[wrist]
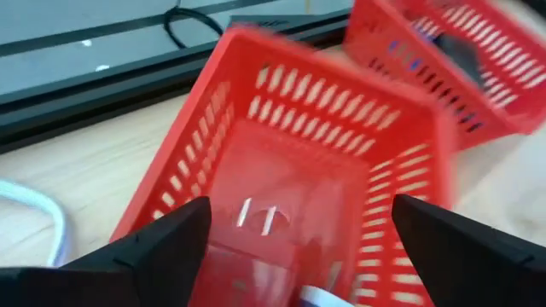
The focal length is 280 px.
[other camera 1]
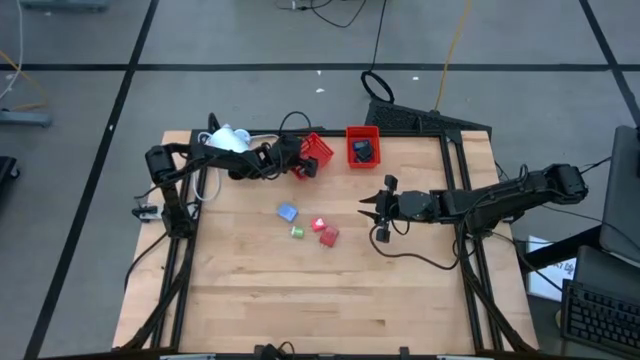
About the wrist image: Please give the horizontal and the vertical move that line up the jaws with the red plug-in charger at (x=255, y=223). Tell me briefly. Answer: Jog 2.1 cm to the left and 3.1 cm down.
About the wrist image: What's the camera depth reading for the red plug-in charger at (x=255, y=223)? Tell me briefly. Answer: Roughly 15.2 cm.
